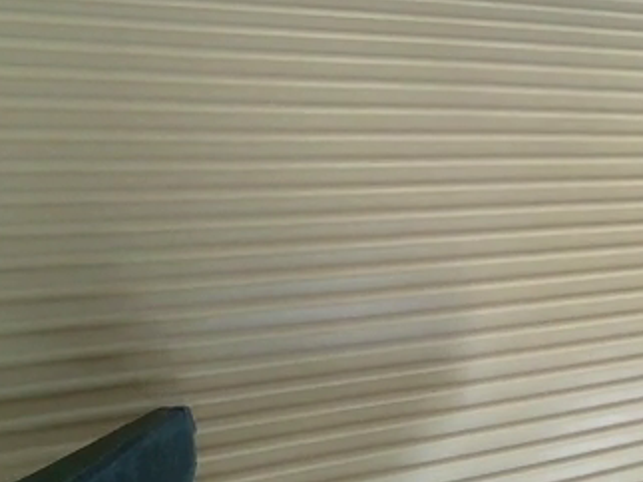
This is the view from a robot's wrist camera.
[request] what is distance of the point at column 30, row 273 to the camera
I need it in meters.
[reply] 0.160m or so.
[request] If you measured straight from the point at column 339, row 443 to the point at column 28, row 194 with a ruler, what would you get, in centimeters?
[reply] Estimated: 7.4cm.
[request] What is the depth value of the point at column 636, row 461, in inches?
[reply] Depth: 7.7in.
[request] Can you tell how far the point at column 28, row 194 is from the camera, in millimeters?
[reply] About 161mm from the camera.
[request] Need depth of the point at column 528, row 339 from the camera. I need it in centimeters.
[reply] The camera is 18.6cm from the point at column 528, row 339.
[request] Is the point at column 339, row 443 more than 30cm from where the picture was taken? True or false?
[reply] false
